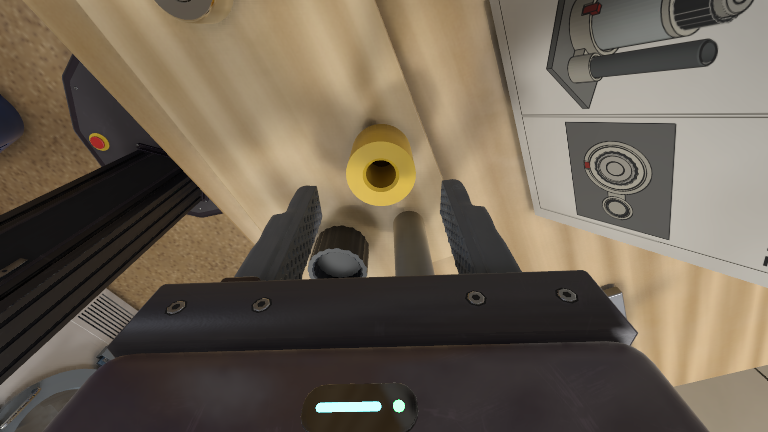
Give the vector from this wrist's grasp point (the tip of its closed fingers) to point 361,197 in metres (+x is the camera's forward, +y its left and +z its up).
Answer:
(0.035, 0.013, 0.003)

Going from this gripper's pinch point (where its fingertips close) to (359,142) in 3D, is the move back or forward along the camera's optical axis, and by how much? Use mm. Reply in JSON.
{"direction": "forward", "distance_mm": 29}

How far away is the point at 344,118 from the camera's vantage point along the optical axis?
0.21 meters

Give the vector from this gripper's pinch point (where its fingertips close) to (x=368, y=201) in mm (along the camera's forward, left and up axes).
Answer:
(36, 8, 0)

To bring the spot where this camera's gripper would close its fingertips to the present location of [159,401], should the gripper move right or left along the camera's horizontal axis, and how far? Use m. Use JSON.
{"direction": "left", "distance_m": 0.037}

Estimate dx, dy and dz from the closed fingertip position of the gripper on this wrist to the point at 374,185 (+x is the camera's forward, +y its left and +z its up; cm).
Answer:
(3.4, 0.4, 1.1)

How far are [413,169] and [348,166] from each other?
1.59 inches

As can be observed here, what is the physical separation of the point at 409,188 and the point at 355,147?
4.3cm

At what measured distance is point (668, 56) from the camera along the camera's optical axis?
128 mm

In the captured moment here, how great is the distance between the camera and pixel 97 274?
0.54 metres

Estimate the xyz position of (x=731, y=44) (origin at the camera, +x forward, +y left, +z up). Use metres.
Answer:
(0.112, -0.128, 0.063)

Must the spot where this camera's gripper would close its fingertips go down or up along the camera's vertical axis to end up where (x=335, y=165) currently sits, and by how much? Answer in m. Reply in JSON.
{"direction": "up", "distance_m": 0.029}

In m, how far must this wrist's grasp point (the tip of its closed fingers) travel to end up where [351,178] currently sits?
0.04

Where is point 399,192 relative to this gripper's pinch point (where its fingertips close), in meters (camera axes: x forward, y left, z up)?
(0.033, -0.012, 0.006)

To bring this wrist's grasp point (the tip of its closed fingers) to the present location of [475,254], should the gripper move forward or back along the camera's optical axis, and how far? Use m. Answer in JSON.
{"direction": "back", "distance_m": 0.059}

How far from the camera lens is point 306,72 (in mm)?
196

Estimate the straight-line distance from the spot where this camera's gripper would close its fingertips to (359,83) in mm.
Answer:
87

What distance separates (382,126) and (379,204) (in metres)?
0.05

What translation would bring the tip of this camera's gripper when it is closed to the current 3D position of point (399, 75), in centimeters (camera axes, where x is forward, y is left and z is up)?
(3.3, -1.2, 8.2)

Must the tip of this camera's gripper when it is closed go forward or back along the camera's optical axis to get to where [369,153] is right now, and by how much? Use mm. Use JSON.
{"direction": "forward", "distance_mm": 19}
